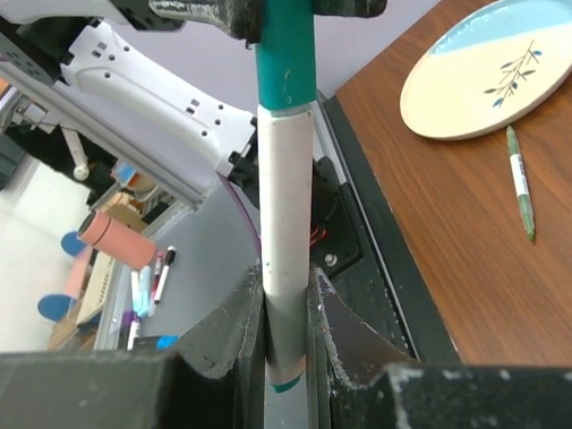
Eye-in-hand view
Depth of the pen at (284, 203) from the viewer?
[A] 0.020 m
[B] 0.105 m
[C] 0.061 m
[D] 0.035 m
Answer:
[B] 0.105 m
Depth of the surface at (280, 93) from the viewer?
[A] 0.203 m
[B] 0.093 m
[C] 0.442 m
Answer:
[B] 0.093 m
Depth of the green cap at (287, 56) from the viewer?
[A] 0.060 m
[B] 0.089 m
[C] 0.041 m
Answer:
[B] 0.089 m
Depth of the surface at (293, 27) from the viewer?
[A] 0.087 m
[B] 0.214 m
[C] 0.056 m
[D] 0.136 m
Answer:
[A] 0.087 m
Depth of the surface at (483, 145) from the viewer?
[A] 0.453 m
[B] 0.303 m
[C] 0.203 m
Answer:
[A] 0.453 m
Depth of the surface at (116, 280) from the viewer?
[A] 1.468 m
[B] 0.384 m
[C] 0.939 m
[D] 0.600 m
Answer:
[C] 0.939 m
